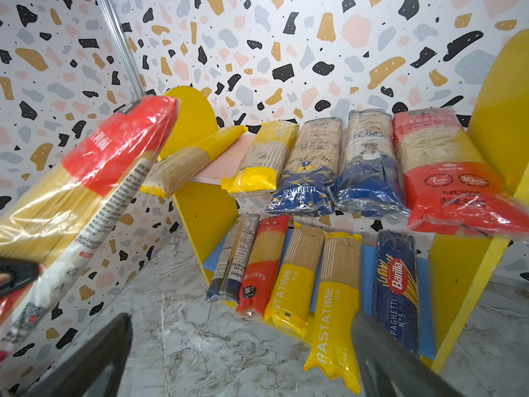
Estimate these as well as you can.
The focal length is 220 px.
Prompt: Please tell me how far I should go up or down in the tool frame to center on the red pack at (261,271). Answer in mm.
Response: 271mm down

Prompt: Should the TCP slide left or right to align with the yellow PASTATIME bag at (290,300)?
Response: Right

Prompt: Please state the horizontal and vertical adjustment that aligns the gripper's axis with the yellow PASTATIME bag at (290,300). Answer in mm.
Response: 97mm to the right and 278mm down

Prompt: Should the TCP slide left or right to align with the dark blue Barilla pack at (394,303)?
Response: Right

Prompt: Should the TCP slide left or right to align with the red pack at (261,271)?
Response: Right

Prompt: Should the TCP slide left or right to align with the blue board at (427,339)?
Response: Right

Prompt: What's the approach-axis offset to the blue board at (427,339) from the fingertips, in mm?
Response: 163mm

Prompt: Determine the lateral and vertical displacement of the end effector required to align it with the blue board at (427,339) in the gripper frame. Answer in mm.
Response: 308mm to the right and 275mm down

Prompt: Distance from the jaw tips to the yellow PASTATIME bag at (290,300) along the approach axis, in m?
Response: 0.24m

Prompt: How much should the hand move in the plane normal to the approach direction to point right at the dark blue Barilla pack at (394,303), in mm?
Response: 263mm to the right and 237mm down

